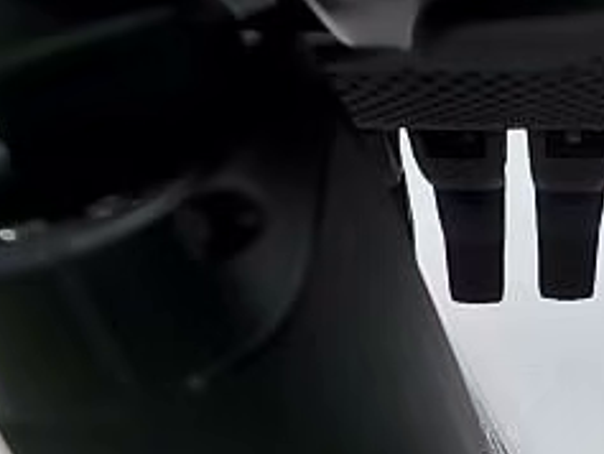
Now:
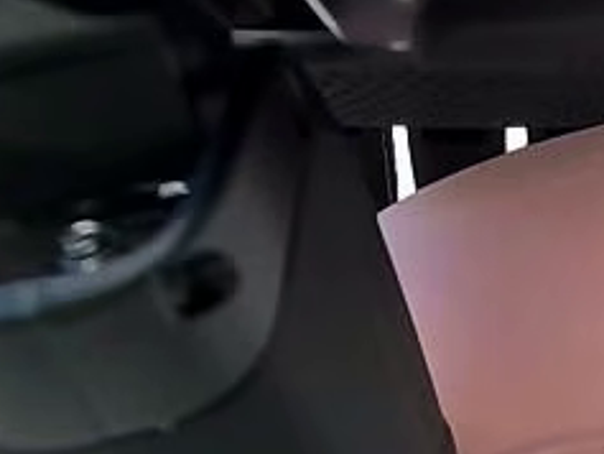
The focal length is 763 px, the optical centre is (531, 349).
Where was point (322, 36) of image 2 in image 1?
on the gripper
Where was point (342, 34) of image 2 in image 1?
on the gripper
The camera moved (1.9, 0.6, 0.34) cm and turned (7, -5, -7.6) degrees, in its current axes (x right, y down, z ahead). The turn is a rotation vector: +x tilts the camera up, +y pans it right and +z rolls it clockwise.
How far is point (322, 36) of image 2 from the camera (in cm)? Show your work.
Same point in image 1: it moves with the camera, so can't triangulate
Depth ≈ 5.6 cm
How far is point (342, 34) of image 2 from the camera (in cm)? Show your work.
Same point in image 1: it moves with the camera, so can't triangulate
Depth ≈ 5.5 cm
